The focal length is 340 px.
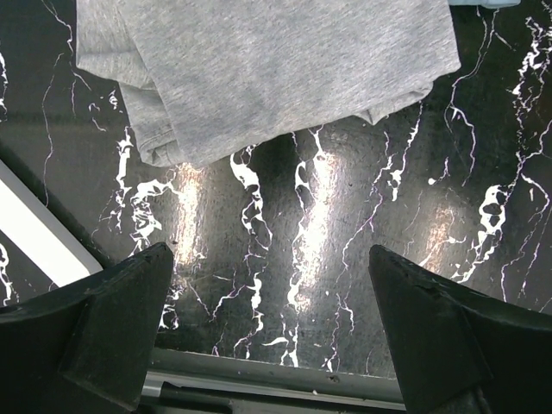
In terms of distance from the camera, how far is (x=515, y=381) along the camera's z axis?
63 mm

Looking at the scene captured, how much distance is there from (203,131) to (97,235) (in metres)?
0.137

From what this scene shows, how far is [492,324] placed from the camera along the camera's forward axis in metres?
0.068

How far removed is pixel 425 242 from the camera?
296 millimetres

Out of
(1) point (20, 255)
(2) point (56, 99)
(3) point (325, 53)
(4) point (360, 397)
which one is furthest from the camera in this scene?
(4) point (360, 397)

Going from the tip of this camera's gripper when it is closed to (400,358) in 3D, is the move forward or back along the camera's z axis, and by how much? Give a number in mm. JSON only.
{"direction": "back", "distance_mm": 35}

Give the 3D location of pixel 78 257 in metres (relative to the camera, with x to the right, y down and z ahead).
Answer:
(-0.164, 0.039, 0.275)

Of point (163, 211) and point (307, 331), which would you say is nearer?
point (163, 211)

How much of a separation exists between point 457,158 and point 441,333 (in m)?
0.234

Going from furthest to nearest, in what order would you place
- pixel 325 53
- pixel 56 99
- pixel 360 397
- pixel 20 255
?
pixel 360 397 > pixel 20 255 > pixel 56 99 > pixel 325 53

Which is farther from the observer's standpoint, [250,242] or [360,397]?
[360,397]

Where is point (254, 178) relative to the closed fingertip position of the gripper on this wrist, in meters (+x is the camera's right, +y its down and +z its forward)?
(-0.017, -0.045, 0.131)

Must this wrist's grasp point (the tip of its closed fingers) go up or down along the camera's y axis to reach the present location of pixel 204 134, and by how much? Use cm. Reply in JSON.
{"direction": "up", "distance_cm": 7.2}

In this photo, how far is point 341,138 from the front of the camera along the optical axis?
0.275 m

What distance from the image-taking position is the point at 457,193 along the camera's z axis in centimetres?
28.7

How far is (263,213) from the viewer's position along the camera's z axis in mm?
287

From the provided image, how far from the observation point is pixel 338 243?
0.295m

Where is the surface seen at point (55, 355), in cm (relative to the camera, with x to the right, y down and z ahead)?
(-4.6, 3.0, 6.9)

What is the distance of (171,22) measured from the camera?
232 mm

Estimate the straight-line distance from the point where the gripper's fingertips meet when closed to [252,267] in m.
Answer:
0.153

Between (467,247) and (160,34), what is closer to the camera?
(160,34)

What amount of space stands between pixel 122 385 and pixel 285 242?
0.202m

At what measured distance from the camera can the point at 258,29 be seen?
0.229 metres

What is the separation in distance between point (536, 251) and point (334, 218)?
7.43 inches

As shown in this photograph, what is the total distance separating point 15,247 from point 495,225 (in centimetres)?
41.9

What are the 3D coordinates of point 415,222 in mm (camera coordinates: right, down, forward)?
(120, 11, 292)

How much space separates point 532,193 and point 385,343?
18.7 cm
